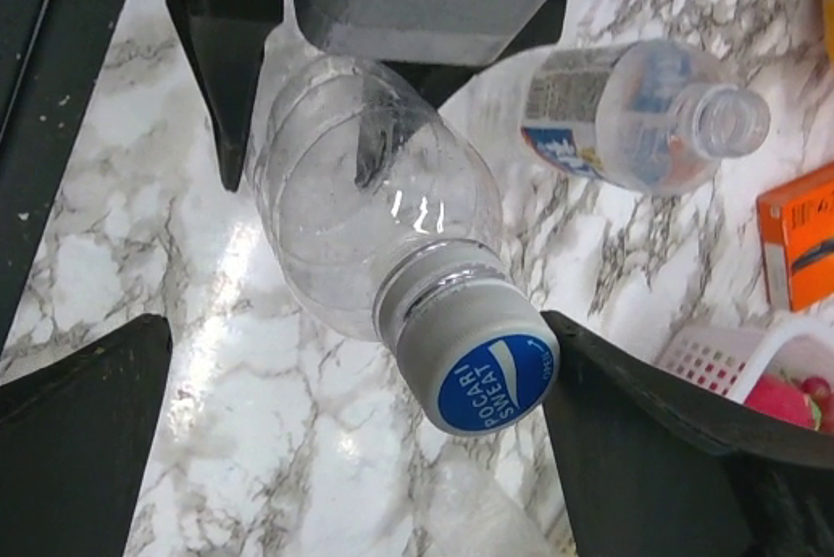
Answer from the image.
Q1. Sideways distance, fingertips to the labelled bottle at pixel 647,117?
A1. 124 millimetres to the right

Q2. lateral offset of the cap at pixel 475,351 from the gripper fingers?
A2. 25 millimetres to the right

